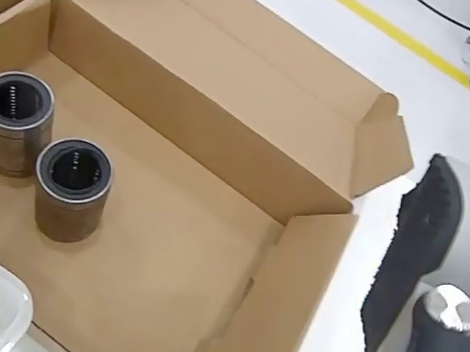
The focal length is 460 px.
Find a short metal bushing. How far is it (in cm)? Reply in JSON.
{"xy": [14, 102], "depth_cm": 35.2}
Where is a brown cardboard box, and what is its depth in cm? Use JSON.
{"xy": [241, 141], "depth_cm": 40.5}
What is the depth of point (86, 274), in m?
0.353
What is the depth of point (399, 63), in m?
1.742
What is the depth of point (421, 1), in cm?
207.1
